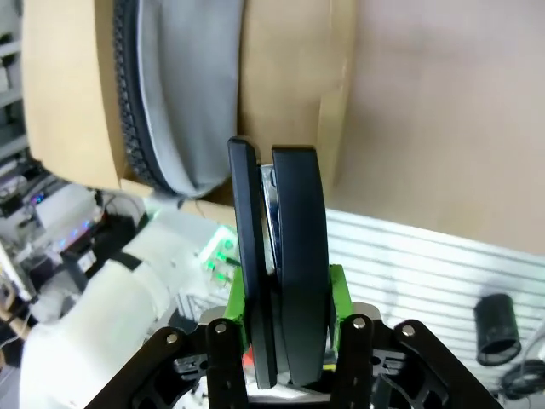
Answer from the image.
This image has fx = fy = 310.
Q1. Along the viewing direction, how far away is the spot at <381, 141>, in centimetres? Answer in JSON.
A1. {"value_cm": 24.4}

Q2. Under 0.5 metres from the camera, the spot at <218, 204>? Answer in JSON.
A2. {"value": true}

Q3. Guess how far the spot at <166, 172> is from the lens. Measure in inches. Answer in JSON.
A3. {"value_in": 7.7}

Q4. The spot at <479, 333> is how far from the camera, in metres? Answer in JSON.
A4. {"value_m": 0.409}

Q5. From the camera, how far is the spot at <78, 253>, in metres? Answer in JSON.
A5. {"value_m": 1.599}

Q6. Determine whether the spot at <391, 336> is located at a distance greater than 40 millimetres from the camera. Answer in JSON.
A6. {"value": true}

